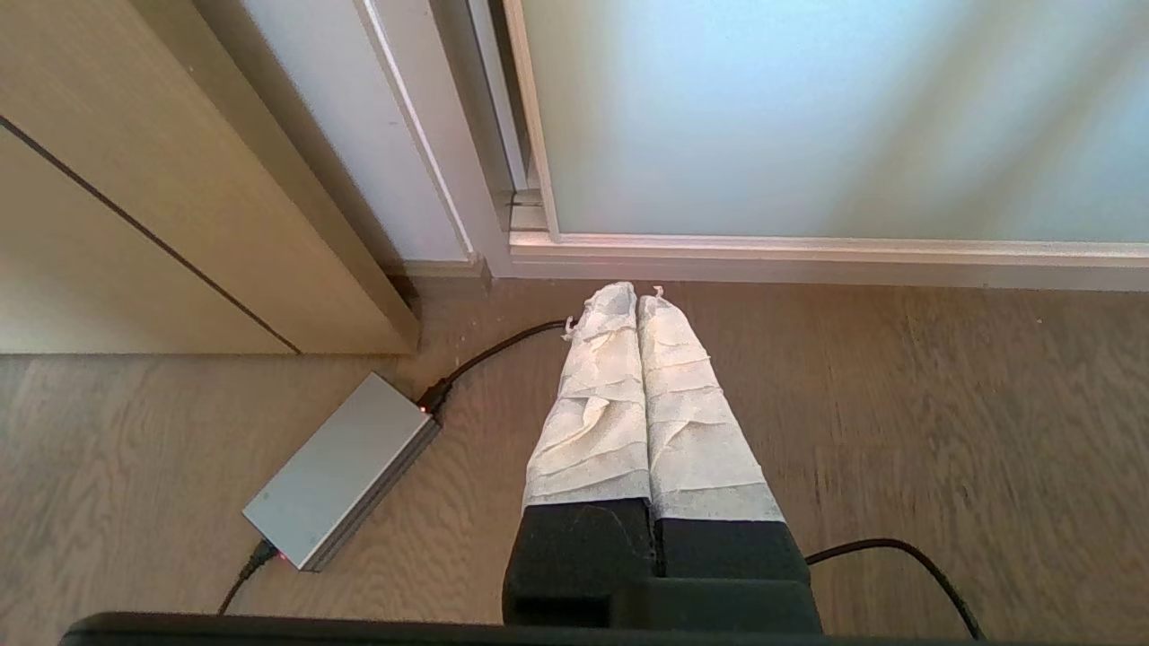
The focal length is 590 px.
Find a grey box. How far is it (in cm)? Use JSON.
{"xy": [312, 503], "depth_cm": 65.5}
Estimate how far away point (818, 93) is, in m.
0.532
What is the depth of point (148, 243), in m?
0.518
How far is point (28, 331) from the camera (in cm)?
71.8
